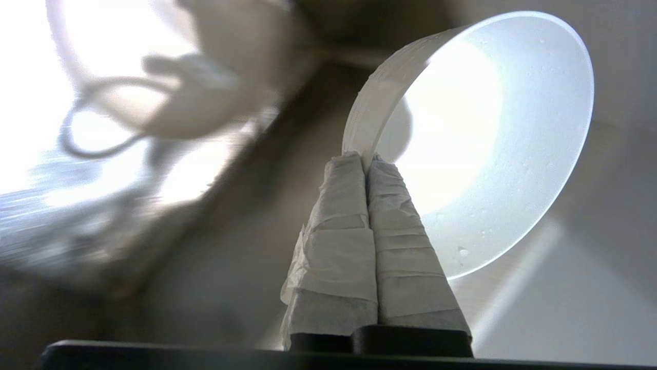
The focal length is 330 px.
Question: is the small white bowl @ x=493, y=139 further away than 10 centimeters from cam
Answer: Yep.

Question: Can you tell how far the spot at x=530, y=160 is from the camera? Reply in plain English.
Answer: The spot at x=530, y=160 lies at roughly 19.6 centimeters from the camera.

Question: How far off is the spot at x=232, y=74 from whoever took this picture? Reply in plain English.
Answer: Relative to the camera, the spot at x=232, y=74 sits at a depth of 31.9 centimeters.

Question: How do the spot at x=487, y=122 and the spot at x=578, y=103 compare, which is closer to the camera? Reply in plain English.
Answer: Checking the spot at x=487, y=122 against the spot at x=578, y=103, the one with less depth is the spot at x=578, y=103.

